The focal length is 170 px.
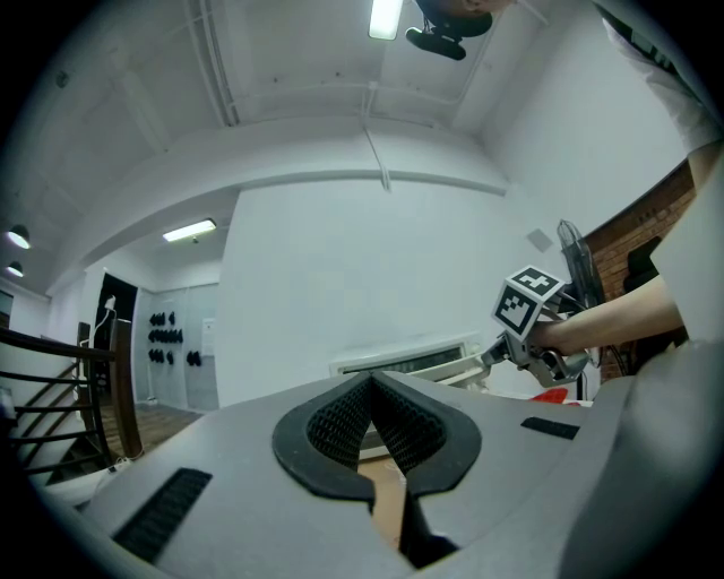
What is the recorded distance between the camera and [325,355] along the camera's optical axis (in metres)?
0.72

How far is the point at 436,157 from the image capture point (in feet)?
3.89

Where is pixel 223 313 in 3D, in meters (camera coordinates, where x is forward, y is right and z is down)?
(0.718, -0.720, 0.128)

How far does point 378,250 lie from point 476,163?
1.49 meters

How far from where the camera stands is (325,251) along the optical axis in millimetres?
869

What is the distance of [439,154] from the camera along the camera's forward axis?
1.21 m

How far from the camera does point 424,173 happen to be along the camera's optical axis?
1086mm

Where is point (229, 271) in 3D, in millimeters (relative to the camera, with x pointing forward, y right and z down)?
(784, -741, -92)

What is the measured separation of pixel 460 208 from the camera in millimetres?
1083

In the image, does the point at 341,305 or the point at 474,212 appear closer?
the point at 341,305

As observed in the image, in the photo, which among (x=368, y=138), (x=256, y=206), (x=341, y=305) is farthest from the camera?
(x=368, y=138)

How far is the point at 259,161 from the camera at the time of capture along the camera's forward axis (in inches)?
39.39

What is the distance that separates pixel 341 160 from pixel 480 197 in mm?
1148

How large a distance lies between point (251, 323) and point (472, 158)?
223.5cm

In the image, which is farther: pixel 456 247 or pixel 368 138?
pixel 368 138

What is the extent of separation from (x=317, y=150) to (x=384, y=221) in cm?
82.3

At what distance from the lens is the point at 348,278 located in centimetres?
83.7

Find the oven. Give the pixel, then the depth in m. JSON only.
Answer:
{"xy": [413, 360], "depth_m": 0.394}
